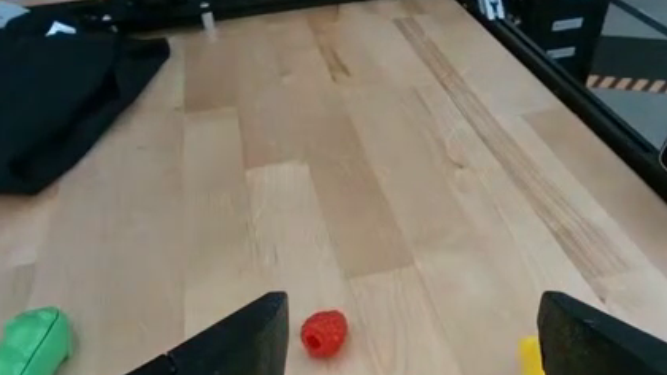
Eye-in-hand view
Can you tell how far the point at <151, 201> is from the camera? 38.5 cm
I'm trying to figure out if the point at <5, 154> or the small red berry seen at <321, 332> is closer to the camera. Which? the small red berry seen at <321, 332>
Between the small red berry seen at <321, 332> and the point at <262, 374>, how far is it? 18.0 cm
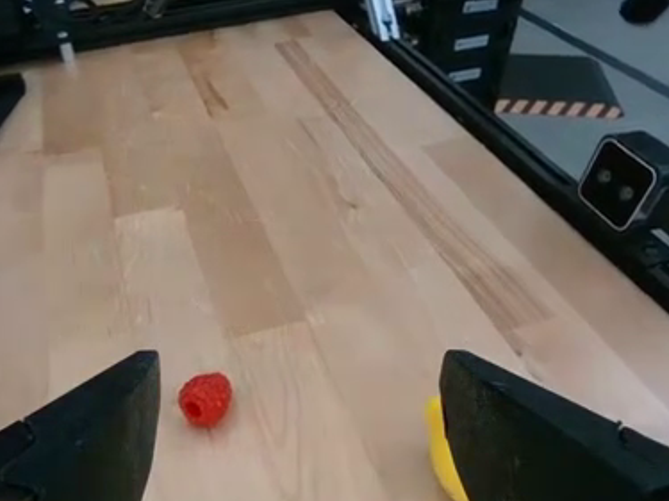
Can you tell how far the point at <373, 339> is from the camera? 31.2 cm
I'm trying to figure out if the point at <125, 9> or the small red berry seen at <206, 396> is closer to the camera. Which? the small red berry seen at <206, 396>
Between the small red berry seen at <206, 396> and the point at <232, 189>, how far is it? 18.9 cm
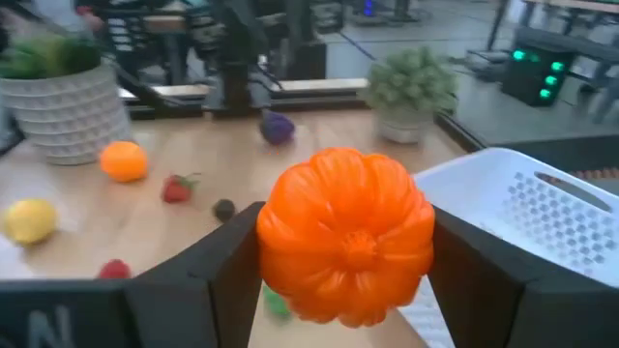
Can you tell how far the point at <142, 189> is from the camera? 40.7 cm
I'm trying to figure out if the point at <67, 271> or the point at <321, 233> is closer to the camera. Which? the point at <321, 233>
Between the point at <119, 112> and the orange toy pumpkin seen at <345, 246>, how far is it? 50.5 cm
